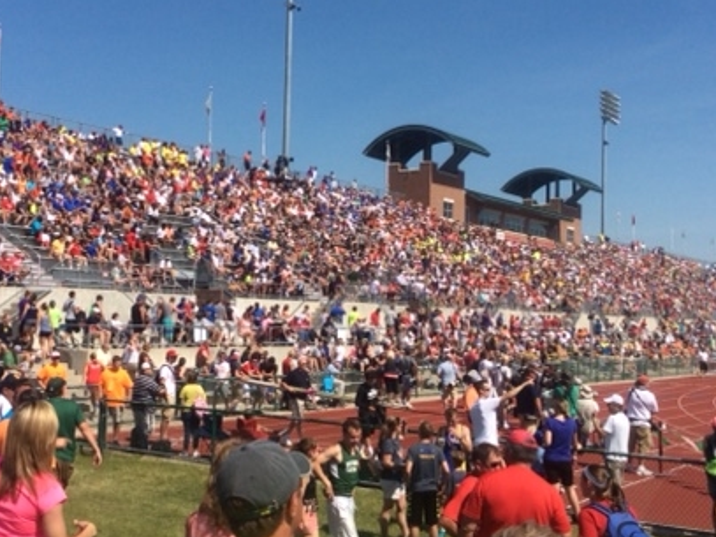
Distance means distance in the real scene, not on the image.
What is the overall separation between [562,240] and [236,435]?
68.2 metres

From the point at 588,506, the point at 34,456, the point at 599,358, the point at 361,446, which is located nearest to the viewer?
the point at 34,456

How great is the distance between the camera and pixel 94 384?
17.3 meters

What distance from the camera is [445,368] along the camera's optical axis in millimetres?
24201

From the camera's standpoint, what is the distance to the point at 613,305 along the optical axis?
54458mm

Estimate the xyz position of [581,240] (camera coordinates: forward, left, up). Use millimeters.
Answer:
(76175, -18453, 2349)

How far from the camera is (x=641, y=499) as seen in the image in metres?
13.3

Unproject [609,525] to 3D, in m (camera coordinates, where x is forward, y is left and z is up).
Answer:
(5.70, -1.54, -1.57)

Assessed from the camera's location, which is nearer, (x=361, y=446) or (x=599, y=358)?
(x=361, y=446)

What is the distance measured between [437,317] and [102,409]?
2082 centimetres

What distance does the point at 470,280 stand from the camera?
43702 millimetres

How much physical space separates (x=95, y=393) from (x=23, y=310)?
367 centimetres

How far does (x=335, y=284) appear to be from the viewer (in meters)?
32.1

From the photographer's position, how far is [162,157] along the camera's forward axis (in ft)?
118

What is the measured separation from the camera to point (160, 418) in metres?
15.7

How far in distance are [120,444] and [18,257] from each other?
9450mm

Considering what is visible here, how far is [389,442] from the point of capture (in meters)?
10.9

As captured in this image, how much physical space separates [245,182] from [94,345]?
709 inches

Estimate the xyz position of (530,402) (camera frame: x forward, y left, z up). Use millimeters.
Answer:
(15297, -2846, -2207)

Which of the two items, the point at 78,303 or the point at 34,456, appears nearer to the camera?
the point at 34,456

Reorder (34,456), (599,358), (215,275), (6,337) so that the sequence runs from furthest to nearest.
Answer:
(599,358), (215,275), (6,337), (34,456)

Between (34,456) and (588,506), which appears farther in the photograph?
(588,506)

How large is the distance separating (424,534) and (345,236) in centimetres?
2831
